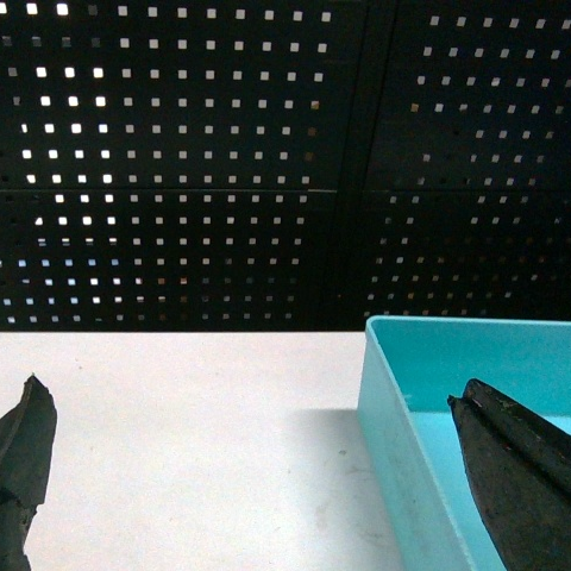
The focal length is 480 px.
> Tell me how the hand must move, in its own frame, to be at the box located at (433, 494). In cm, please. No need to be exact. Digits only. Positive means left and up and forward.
-12, -17, 10
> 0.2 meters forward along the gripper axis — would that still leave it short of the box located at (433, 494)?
Nope
